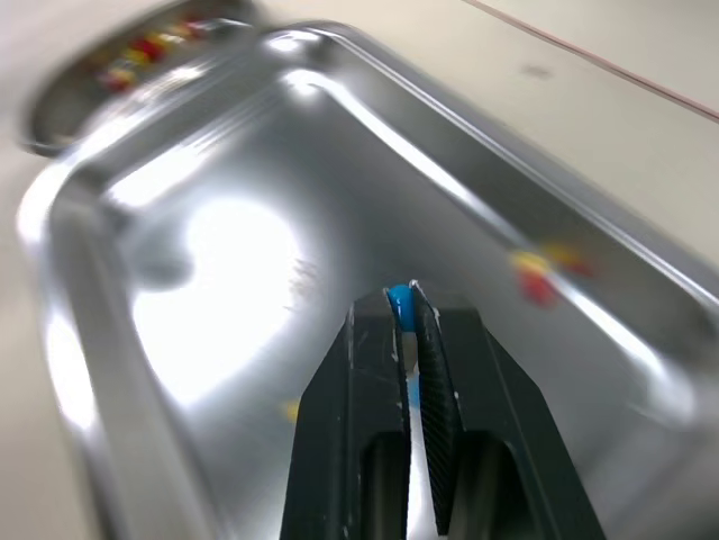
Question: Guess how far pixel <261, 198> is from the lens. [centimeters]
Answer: 23.2 centimeters.

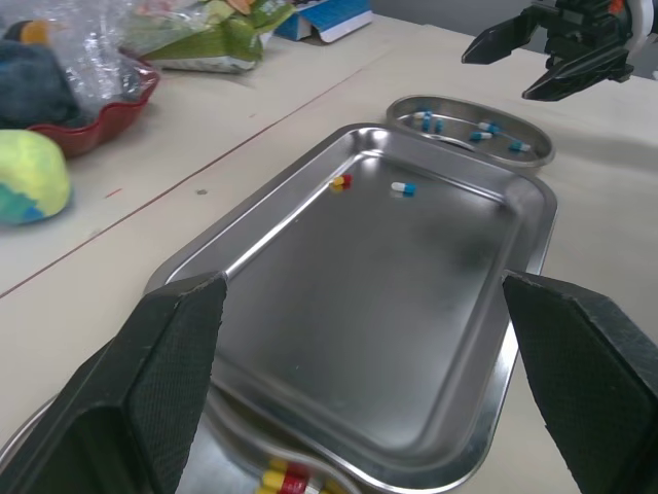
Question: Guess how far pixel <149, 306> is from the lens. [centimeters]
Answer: 7.4 centimeters.

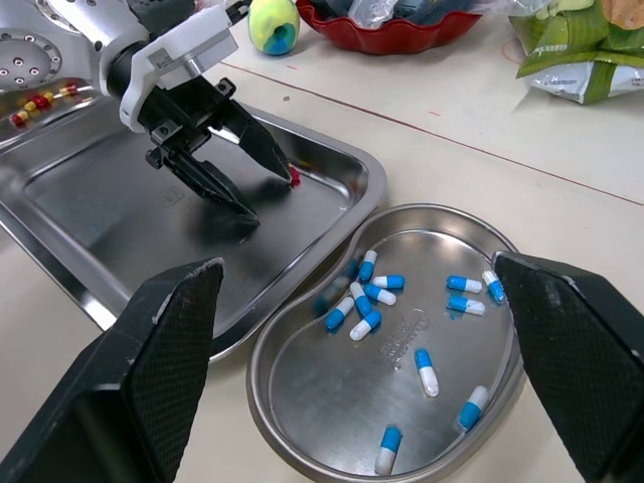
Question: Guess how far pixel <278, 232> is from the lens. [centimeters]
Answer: 28.0 centimeters.

